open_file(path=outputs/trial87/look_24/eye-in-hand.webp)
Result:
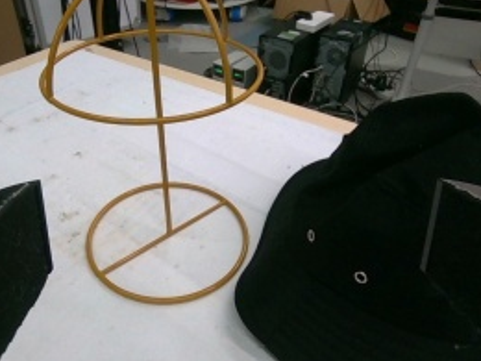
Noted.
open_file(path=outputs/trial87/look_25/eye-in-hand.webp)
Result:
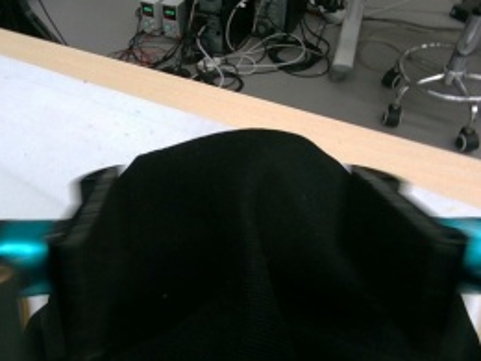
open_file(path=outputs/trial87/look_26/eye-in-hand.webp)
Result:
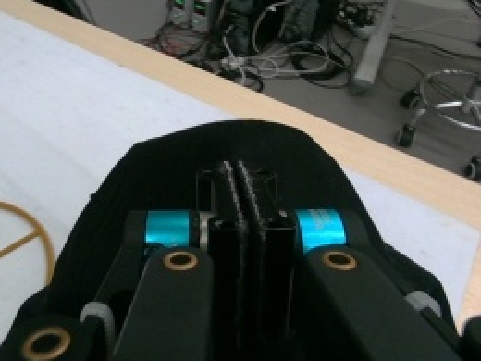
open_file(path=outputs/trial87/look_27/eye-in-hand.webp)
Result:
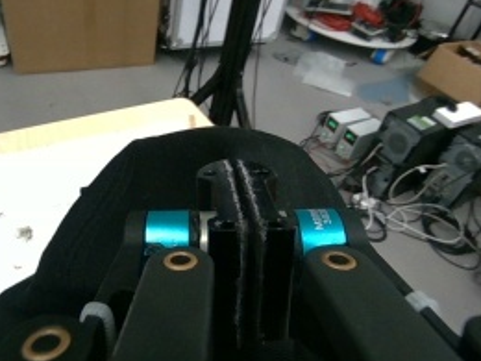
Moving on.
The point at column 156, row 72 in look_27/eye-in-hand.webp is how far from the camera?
~217.7 cm
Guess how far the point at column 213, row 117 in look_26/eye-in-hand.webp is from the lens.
~41.4 cm
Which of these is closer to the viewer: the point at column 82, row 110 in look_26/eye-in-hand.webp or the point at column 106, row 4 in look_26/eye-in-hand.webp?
The point at column 82, row 110 in look_26/eye-in-hand.webp
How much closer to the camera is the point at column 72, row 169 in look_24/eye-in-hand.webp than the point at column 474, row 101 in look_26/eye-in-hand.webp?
87.2 cm
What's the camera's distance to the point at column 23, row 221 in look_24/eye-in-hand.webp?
~7.6 cm
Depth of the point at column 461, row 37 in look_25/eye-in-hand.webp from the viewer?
~126.4 cm
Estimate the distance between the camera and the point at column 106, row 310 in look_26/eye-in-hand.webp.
~6.6 cm
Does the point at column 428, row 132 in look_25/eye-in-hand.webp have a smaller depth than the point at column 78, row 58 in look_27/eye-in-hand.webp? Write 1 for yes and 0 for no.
1
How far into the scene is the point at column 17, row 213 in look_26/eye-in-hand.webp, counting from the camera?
~31.1 cm
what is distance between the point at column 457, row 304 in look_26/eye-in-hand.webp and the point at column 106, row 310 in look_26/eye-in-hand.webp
~30.6 cm
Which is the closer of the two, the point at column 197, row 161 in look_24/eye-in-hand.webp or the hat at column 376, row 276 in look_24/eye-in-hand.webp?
The hat at column 376, row 276 in look_24/eye-in-hand.webp
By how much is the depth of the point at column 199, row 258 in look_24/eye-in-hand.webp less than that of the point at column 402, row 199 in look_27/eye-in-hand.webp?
141.8 cm
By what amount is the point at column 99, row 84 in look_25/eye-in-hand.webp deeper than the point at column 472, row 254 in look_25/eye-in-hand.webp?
~38.0 cm
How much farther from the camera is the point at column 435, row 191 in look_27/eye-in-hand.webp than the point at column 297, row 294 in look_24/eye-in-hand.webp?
149.1 cm
